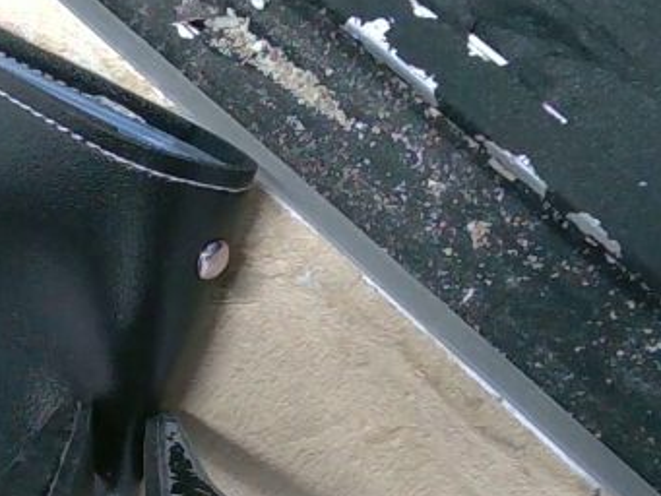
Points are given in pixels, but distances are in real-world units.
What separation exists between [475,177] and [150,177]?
0.178 ft

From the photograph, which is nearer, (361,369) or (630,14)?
(630,14)

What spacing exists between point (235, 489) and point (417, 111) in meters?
0.07

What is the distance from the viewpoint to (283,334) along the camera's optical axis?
140mm

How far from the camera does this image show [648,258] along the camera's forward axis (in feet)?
0.39

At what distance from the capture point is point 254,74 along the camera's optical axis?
155mm

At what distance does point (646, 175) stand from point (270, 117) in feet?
0.21

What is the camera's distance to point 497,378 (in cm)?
13.4

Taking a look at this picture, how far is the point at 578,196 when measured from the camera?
11.9 cm

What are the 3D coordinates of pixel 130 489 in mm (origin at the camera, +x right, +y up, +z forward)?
(-35, -43, 141)

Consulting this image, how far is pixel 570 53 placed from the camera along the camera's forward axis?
0.386 ft

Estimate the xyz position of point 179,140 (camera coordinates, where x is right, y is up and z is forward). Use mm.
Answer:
(-25, 17, 135)

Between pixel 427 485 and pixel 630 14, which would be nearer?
pixel 630 14

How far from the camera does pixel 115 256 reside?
0.13 meters

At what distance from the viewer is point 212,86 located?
0.16 metres

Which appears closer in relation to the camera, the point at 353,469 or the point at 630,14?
the point at 630,14

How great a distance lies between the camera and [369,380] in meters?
0.14

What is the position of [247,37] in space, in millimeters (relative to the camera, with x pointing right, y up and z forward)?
(-16, 38, 155)

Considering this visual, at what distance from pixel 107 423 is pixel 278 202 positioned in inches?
1.86

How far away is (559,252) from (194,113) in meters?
0.06

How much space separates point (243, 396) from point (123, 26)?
0.08 meters
